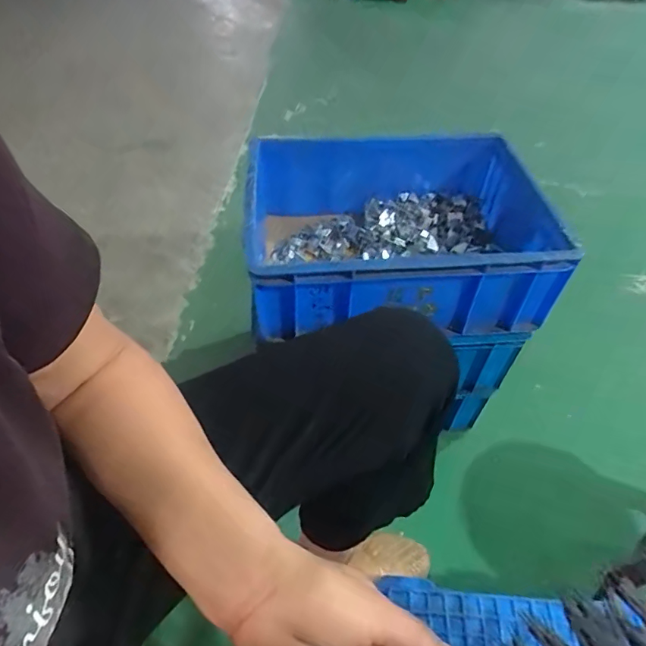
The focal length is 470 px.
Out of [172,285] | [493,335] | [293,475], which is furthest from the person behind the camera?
[172,285]

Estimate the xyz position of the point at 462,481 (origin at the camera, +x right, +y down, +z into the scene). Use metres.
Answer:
(0.263, 0.299, 0.883)

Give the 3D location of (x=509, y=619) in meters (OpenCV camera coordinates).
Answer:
(0.214, 0.340, 0.538)

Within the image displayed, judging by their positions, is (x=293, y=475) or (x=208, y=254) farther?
(x=208, y=254)

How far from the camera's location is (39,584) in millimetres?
208

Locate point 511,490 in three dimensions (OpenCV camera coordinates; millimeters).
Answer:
(357, 318, 889)

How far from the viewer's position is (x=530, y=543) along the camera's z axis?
859 mm

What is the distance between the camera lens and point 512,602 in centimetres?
54.9

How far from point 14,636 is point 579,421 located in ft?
3.34

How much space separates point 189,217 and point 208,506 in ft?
4.12

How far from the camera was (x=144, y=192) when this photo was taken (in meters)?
1.64

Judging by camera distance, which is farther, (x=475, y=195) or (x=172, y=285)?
(x=172, y=285)

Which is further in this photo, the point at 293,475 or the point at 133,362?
the point at 293,475

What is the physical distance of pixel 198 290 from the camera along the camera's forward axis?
1.17 m

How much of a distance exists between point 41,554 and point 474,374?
24.77 inches

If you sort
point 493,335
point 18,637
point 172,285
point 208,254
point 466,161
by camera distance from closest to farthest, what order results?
point 18,637
point 493,335
point 466,161
point 172,285
point 208,254

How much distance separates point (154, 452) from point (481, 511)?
0.76 meters

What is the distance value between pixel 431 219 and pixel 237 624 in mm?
669

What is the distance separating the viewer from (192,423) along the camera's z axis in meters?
0.34

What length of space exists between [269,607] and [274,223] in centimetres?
63.8

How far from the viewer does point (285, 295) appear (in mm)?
563

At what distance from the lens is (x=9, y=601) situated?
0.19m

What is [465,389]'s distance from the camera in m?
0.75
